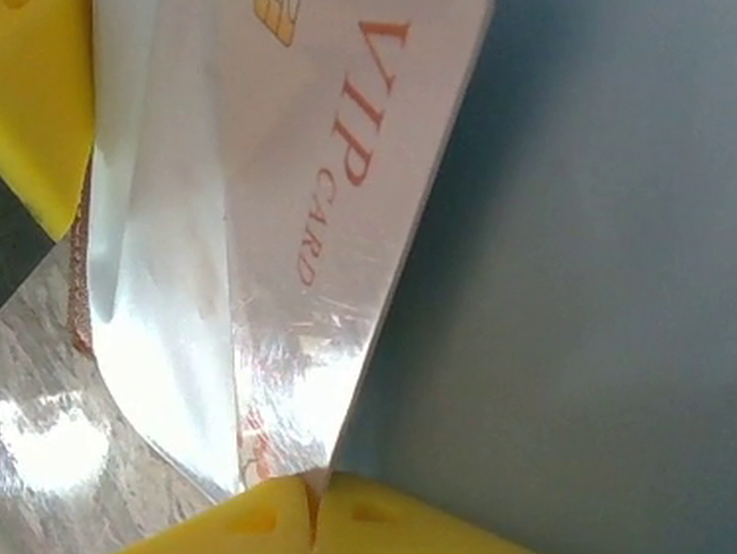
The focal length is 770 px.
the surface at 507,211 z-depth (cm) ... 8.8
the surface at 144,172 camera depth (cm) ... 10.9
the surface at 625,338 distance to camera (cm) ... 8.3
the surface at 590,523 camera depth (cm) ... 9.1
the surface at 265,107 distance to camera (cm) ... 8.4
